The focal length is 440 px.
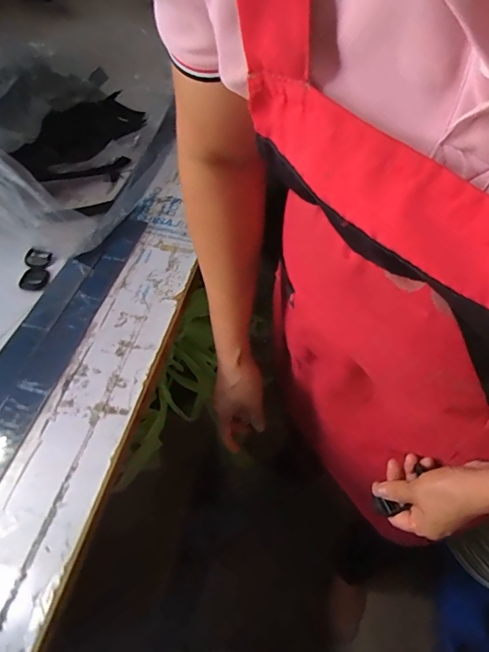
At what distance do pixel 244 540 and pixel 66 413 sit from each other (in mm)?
690

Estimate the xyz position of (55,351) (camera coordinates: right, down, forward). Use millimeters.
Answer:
(-206, 27, 484)

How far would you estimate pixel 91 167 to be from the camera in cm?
67.4

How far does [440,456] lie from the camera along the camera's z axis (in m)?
0.471

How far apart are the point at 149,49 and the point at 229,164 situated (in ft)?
1.704

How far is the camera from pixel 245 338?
498 mm

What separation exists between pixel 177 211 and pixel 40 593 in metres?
0.477

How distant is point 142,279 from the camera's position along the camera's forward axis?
55.3 centimetres

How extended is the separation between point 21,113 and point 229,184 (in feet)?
1.406

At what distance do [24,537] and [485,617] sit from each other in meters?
0.920

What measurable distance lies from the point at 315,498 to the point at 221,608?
310 millimetres

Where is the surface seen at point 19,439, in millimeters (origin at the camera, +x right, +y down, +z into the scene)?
(-212, 107, 420)

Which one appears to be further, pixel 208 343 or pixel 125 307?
pixel 208 343

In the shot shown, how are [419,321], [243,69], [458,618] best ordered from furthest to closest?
[458,618]
[419,321]
[243,69]

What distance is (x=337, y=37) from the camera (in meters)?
0.191

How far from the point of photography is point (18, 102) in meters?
0.650

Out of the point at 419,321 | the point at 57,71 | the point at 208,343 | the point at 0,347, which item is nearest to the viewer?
the point at 419,321

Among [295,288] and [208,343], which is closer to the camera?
[295,288]

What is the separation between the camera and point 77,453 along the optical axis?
414 millimetres

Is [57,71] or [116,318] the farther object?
[57,71]

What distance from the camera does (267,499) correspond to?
3.416ft

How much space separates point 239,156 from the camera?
398mm

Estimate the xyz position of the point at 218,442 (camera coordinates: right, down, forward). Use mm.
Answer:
(-64, 285, 1089)
